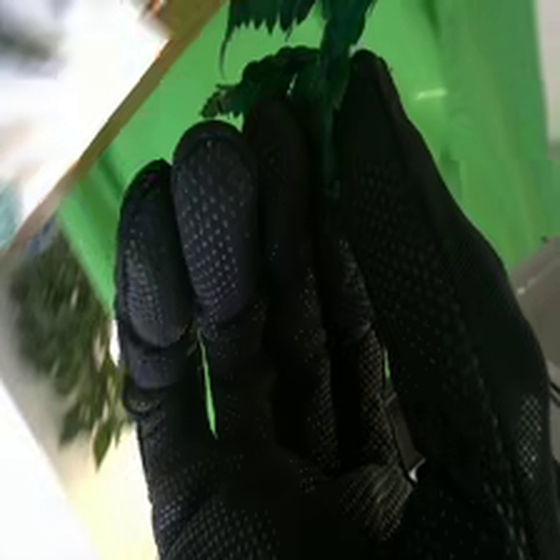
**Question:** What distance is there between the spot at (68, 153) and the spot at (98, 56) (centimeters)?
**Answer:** 12.9

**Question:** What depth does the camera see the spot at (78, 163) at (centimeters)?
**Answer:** 39.6

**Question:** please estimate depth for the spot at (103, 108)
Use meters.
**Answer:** 0.351

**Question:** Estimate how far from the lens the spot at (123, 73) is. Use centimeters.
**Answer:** 33.1

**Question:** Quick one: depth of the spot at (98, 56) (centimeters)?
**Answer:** 27.4

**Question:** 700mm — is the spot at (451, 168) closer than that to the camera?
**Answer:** no

